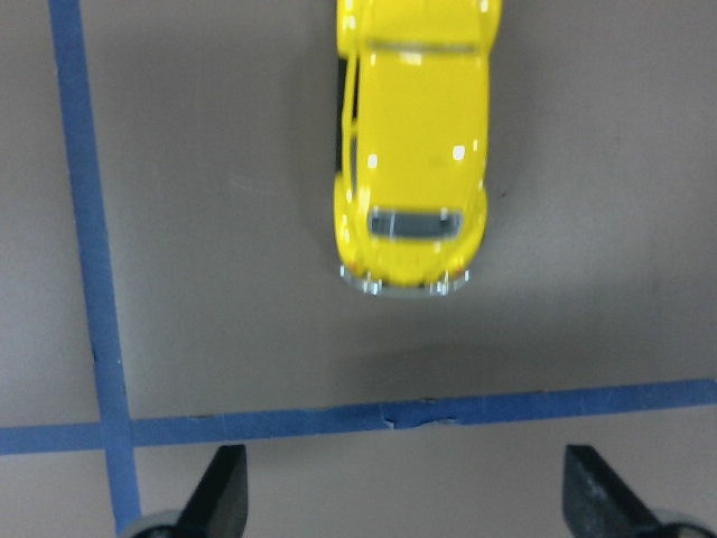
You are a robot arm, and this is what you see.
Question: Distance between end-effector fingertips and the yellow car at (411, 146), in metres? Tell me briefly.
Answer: Right now, the yellow car at (411, 146) is 0.094 m from the gripper tips.

